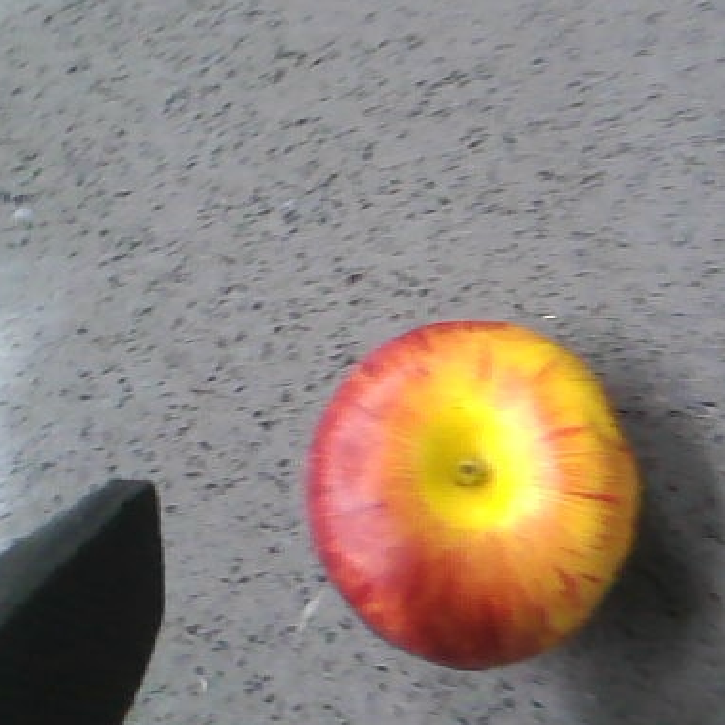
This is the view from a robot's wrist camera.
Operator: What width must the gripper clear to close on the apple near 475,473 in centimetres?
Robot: 6 centimetres
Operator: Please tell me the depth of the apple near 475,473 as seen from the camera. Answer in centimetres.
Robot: 19 centimetres
